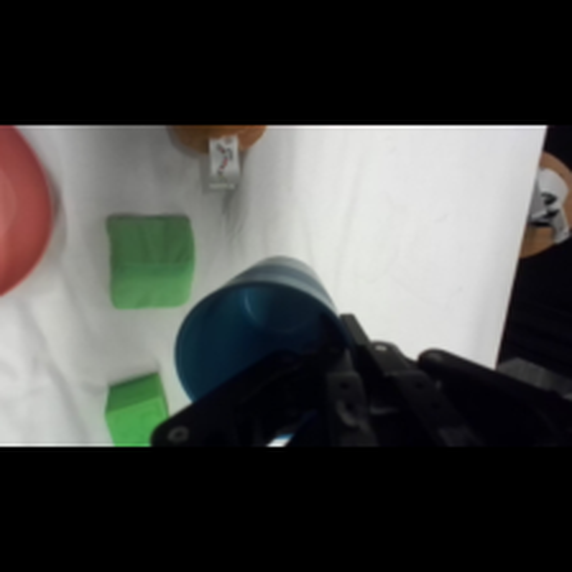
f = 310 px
(1) what is distance of point (348, 402) to the camera
Solution: about 8.3 cm
(2) In this image, which is closer: point (310, 180) or point (47, 139)?
Solution: point (47, 139)
(3) When you look at this photo, can you tell me which of the two, point (42, 310) or point (376, 338), is positioned farther away from the camera that took it?
Solution: point (376, 338)
(4) I need to know which of point (335, 157) and point (443, 404) is farther from the camera.
Solution: point (335, 157)
